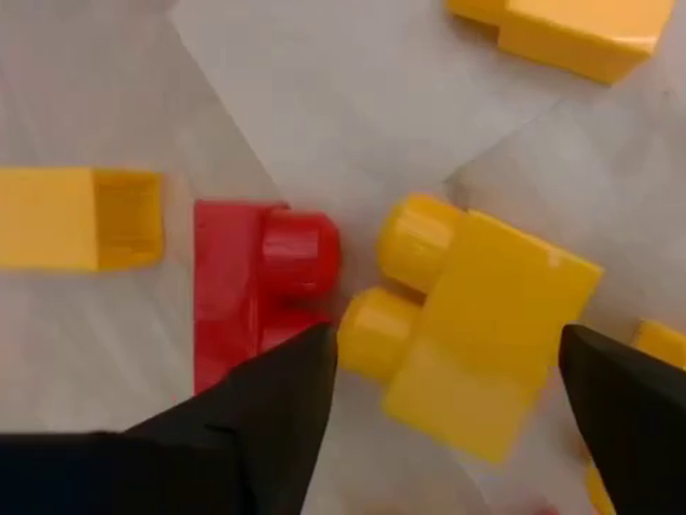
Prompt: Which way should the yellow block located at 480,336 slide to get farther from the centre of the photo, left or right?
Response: right

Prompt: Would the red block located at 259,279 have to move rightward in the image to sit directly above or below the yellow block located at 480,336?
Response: yes

